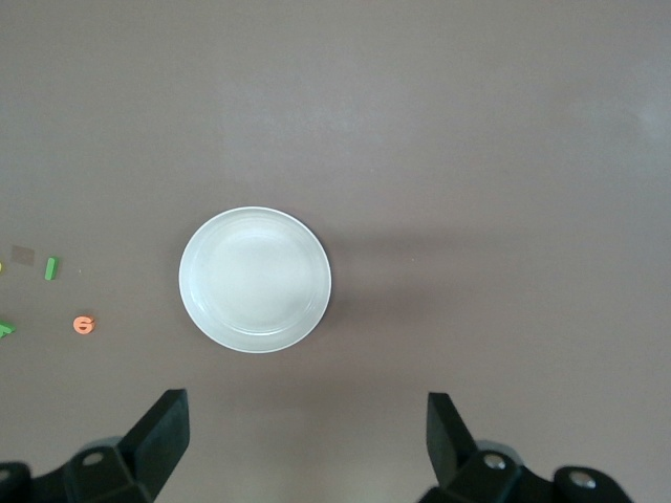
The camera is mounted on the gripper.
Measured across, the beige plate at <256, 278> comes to 20cm.
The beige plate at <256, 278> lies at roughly 55cm from the camera.
